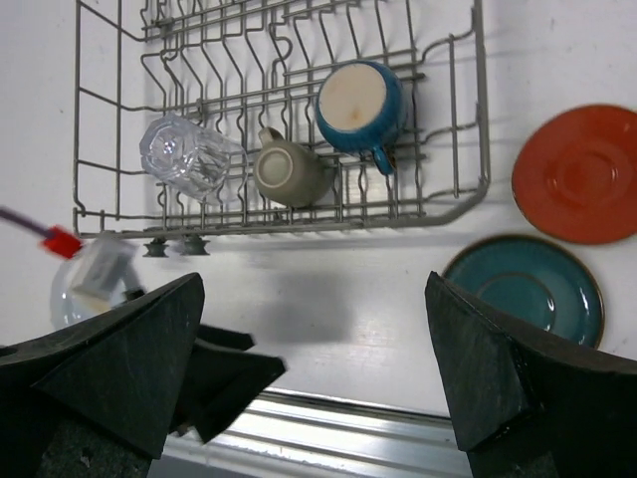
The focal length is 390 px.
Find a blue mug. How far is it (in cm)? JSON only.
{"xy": [361, 105], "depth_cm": 34.1}
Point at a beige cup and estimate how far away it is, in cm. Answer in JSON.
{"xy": [291, 174], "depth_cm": 37.1}
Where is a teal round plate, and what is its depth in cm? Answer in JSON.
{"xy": [525, 276], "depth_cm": 35.5}
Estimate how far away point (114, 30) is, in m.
0.550
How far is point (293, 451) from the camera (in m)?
0.435
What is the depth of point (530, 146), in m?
0.346
